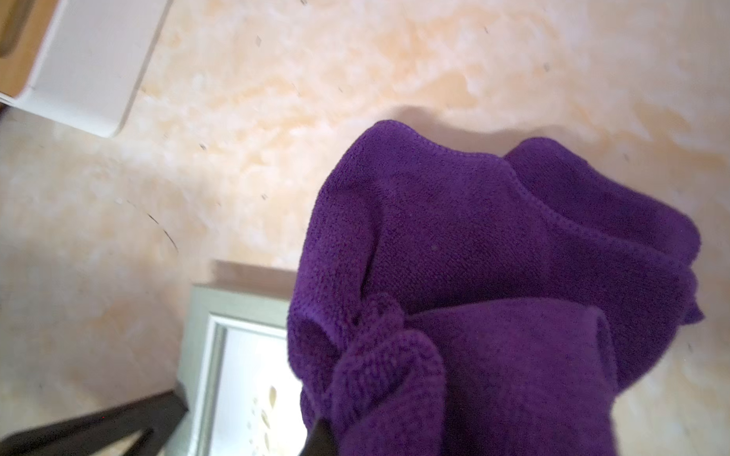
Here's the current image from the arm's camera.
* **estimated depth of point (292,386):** 6.8 inches.
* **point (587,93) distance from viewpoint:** 5.9 inches.
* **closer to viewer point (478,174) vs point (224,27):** Point (478,174).
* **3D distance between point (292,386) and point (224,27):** 11.2 inches.
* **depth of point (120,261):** 9.2 inches.
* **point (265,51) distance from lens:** 8.6 inches.
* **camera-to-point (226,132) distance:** 8.6 inches.
